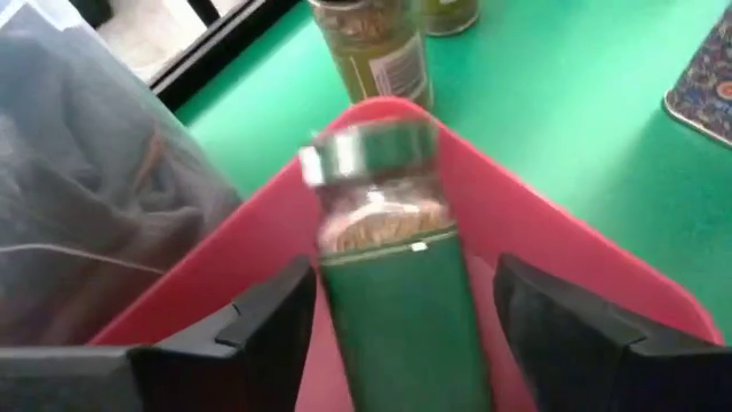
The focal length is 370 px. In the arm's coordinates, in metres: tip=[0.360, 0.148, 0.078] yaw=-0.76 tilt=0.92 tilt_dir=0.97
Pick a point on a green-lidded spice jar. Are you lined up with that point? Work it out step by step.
Green-lidded spice jar: pixel (383, 218)
Going straight down, the gripper lands at: (403, 274)
Offset right in the image ≈ -0.002 m
Offset up in the image ≈ 0.008 m
Image right, in the arm's axes = (cos(yaw), sin(yaw)) = (cos(-0.76), sin(-0.76)) = (0.725, -0.689)
Image up, in the arm's axes = (-sin(yaw), cos(yaw)) = (0.689, 0.725)
Move = offset right * image right + offset up * image up = -0.002 * (0.725, -0.689) + 0.008 * (0.689, 0.725) = (0.004, 0.007) m
Target = tip + move = (0.360, 0.148) + (0.004, 0.007) = (0.364, 0.155) m
Length of the move = sqrt(0.004^2 + 0.007^2) = 0.008 m
Lined up (within 0.02 m)? 0.008 < 0.02, so yes
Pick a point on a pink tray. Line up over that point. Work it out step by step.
Pink tray: pixel (549, 239)
Going straight down, the gripper lands at: (403, 274)
Offset right in the image ≈ 0.043 m
Offset up in the image ≈ 0.008 m
Image right, in the arm's axes = (cos(yaw), sin(yaw)) = (cos(-0.76), sin(-0.76)) = (0.725, -0.689)
Image up, in the arm's axes = (-sin(yaw), cos(yaw)) = (0.689, 0.725)
Move = offset right * image right + offset up * image up = 0.043 * (0.725, -0.689) + 0.008 * (0.689, 0.725) = (0.037, -0.024) m
Target = tip + move = (0.360, 0.148) + (0.037, -0.024) = (0.397, 0.124) m
Length of the move = sqrt(0.037^2 + (-0.024)^2) = 0.044 m
Lined up before moving (within 0.02 m)? 0.044 >= 0.02, so no
